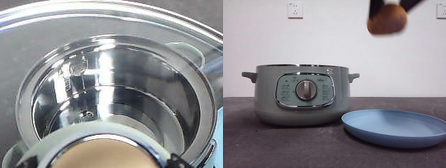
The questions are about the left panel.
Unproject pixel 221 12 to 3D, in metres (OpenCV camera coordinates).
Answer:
(0.227, -0.147, 0.785)

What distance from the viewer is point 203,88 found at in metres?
0.456

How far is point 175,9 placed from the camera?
798 millimetres

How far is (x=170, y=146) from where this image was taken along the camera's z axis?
46.4 centimetres

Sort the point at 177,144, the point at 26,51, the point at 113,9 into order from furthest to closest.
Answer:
the point at 26,51 → the point at 177,144 → the point at 113,9

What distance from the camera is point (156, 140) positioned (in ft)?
1.557

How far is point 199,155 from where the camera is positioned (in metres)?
0.435

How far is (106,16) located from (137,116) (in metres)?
0.272

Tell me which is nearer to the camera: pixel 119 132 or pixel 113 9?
pixel 119 132

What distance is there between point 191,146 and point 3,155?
0.917 ft

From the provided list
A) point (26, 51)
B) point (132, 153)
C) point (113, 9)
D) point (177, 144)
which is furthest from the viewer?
point (26, 51)

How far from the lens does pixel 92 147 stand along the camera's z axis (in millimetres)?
113

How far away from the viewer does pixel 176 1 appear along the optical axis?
0.816 meters

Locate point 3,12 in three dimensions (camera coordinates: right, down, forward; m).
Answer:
(-0.060, -0.039, 0.206)

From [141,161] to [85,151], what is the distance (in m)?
0.017

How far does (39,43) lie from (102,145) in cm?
57.5

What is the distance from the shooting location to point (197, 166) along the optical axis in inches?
16.56

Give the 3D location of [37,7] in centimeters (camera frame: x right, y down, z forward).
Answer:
(-4.1, -4.3, 21.0)

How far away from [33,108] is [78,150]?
31.3 centimetres

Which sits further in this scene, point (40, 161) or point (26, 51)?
point (26, 51)

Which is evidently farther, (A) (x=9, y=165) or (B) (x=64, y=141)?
(A) (x=9, y=165)

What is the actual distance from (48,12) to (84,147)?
0.121 metres

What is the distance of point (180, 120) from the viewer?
1.535 feet
